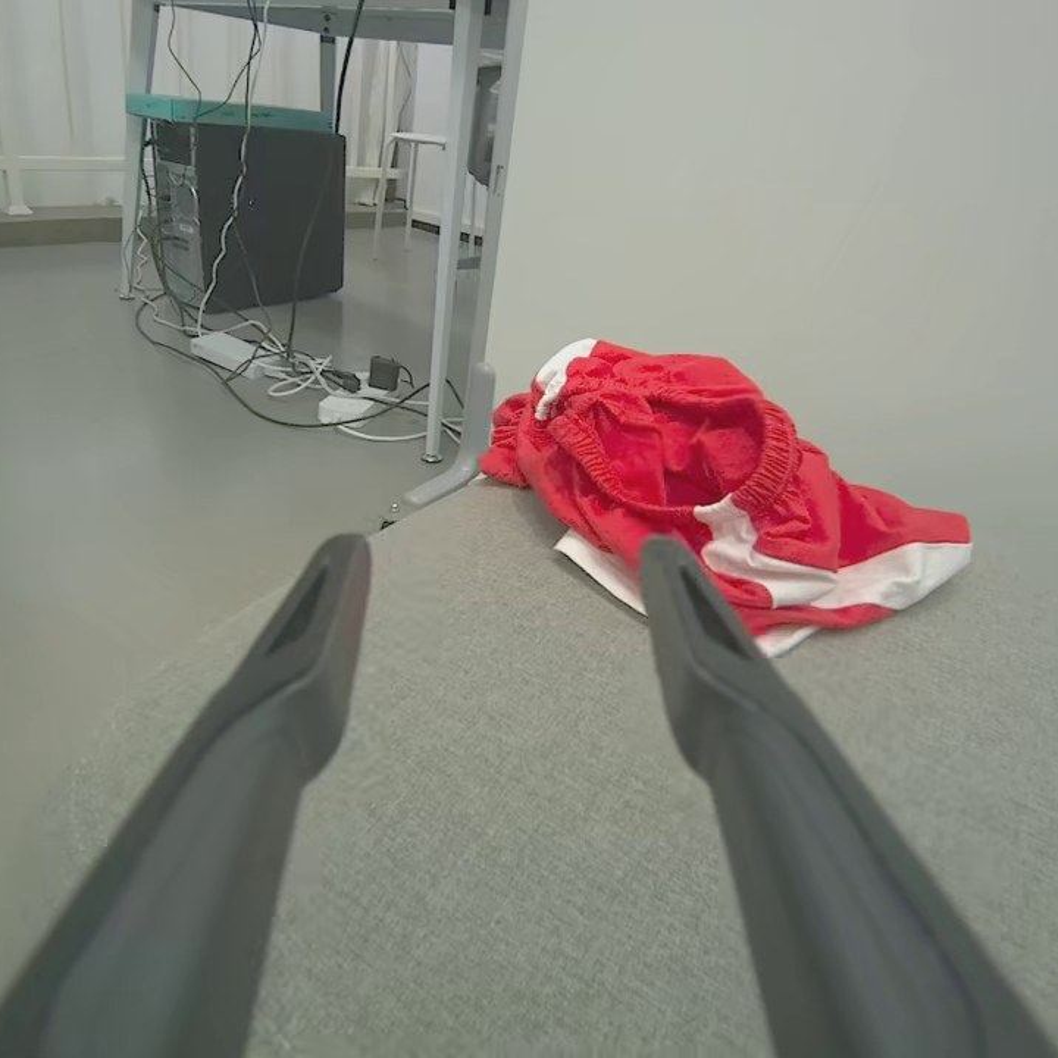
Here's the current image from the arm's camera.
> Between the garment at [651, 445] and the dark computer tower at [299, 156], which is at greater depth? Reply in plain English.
That would be the dark computer tower.
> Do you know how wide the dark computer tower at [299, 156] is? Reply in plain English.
45.7 cm
